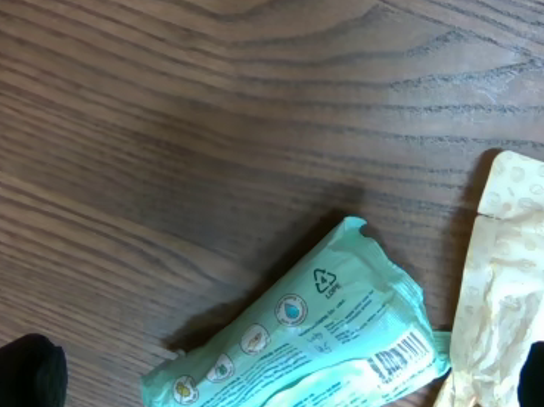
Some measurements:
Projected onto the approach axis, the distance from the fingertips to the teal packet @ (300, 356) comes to 3.0 inches.
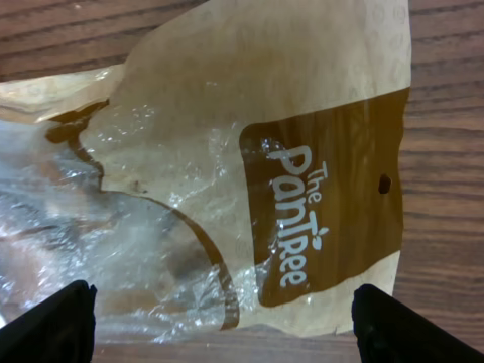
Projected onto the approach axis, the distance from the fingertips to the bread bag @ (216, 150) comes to 2.0 inches.
